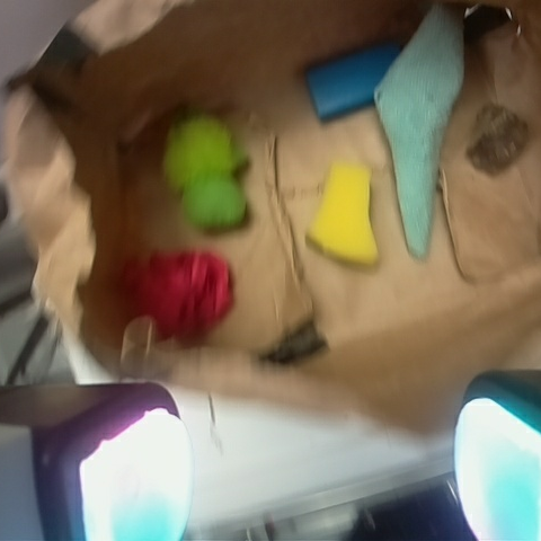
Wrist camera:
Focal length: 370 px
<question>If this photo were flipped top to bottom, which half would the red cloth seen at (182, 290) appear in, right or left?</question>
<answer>Left</answer>
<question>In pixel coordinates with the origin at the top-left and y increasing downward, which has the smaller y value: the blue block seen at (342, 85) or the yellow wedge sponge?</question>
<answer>The blue block</answer>
